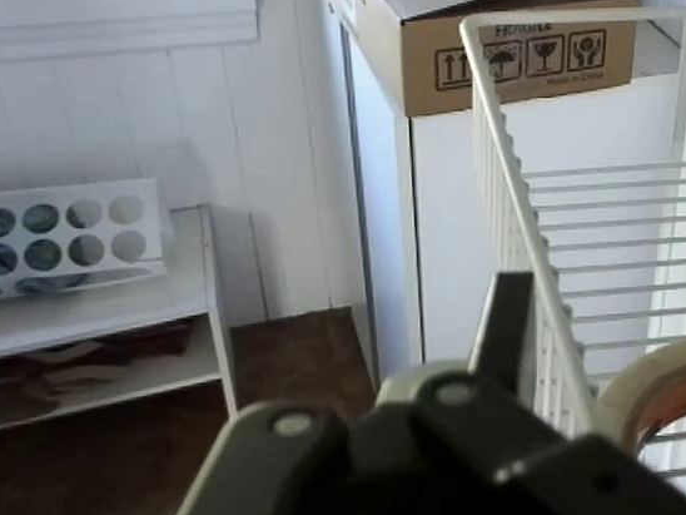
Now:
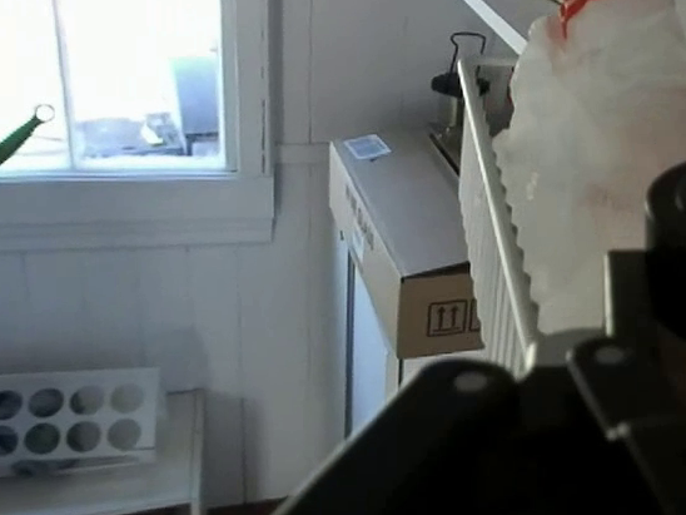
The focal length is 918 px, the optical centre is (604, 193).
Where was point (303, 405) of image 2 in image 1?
[314, 216]
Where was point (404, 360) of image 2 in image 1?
[414, 119]
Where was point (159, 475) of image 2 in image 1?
[173, 287]
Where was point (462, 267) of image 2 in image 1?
[467, 8]
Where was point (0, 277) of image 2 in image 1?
out of view
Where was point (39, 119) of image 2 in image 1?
out of view
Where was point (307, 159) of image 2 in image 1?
out of view
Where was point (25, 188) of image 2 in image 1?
out of view
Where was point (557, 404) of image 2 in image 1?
on the gripper
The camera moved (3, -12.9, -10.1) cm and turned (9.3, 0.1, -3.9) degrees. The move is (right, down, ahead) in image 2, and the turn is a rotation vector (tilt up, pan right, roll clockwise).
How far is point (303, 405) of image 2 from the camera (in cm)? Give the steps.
In image 1: (314, 216)
Lens distortion: small
Corrected for the turn = (314, 216) rotated by (-9.3, -0.1, 3.9) degrees = (302, 347)
Shift in y = 347 − 405 = -58 px
Pixels from centre = 347 − 193 = 154 px
Depth = (focal length × move down − pixels from centre × move ahead) ÷ shift = (918 × (-12.9) − 154 × (-10.1)) ÷ (-58) = (-11842.2 − (-1555.4)) ÷ (-58) = -10286.8 ÷ (-58) = 177.4 cm
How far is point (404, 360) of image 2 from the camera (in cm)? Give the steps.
In image 1: (414, 119)
Lens distortion: small
Corrected for the turn = (414, 119) rotated by (-9.3, -0.1, 3.9) degrees = (413, 255)
Shift in y = 255 − 360 = -105 px
Pixels from centre = 255 − 193 = 62 px
Depth = (focal length × move down − pixels from centre × move ahead) ÷ shift = (918 × (-12.9) − 62 × (-10.1)) ÷ (-105) = (-11842.2 − (-626.2)) ÷ (-105) = -11216 ÷ (-105) = 106.8 cm
